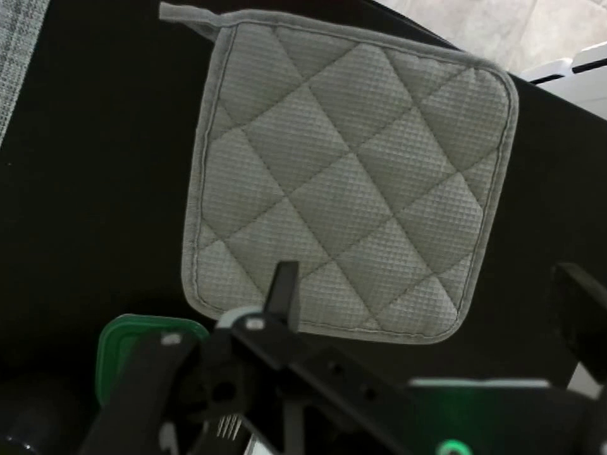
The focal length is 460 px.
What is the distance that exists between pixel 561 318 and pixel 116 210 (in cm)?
36.0

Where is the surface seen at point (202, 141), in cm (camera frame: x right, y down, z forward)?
(-6.5, -5.6, 30.8)

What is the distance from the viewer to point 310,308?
1.066 feet

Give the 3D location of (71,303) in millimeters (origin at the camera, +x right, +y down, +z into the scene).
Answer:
(-199, 65, 415)

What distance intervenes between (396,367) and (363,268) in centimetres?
17.3

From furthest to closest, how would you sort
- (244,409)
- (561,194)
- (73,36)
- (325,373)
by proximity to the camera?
(561,194) > (73,36) > (244,409) > (325,373)

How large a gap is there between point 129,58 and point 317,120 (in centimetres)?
18.5

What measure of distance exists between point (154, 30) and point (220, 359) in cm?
35.3

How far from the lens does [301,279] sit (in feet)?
1.06

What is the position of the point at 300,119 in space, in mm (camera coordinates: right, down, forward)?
(-2, -71, 308)

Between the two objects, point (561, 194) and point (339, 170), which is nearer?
point (339, 170)

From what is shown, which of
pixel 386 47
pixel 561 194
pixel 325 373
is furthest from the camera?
pixel 561 194

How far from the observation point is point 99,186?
40.4 cm

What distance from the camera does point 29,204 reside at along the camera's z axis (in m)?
0.40

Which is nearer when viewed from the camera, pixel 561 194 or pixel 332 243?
pixel 332 243

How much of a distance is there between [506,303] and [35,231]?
43.3 cm

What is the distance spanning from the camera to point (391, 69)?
30.6cm

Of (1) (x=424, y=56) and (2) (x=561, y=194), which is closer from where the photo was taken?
(1) (x=424, y=56)

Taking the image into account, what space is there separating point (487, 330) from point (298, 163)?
0.902 feet

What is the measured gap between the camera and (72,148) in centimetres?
39.8

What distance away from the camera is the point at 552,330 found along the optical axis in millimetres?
457

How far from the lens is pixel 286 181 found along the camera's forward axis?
31.1 centimetres

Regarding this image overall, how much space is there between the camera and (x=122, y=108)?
1.298 feet
